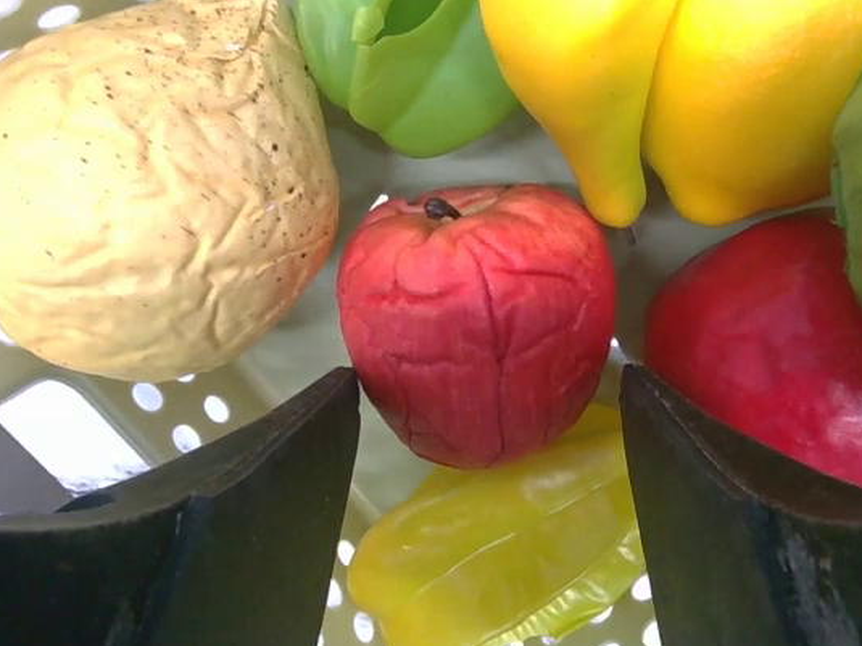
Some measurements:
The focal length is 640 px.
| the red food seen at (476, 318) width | 59 mm |
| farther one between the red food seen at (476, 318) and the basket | The basket |
